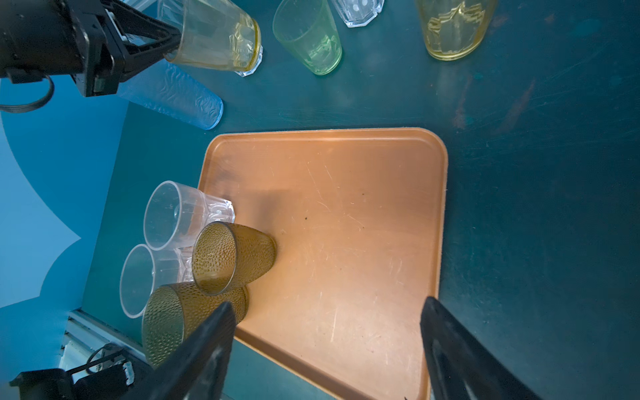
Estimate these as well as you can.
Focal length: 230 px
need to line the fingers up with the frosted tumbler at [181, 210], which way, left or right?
In this image, the frosted tumbler at [181, 210] sits on the gripper's left.
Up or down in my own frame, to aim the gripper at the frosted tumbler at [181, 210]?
To aim directly at the frosted tumbler at [181, 210], the end effector must shift, in its own frame, down.
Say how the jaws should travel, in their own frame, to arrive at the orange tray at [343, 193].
The hand-frame displacement from the fingertips to the orange tray at [343, 193] is 0.030 meters right, 0.047 meters down and 0.180 meters forward.
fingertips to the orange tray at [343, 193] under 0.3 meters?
yes
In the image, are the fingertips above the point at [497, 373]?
Yes.
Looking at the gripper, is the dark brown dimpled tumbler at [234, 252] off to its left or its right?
To bring the tool in line with the dark brown dimpled tumbler at [234, 252], nudge it left.
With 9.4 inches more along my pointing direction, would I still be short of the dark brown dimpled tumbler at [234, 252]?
no
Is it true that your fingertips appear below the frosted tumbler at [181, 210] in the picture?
Yes.
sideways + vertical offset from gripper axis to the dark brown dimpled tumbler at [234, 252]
Aligning the claw with the dark brown dimpled tumbler at [234, 252] in the gripper's frame takes 0.095 meters left and 0.090 meters down.
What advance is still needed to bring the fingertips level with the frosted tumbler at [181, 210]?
The approach-axis offset between the TCP and the frosted tumbler at [181, 210] is 0.172 meters.
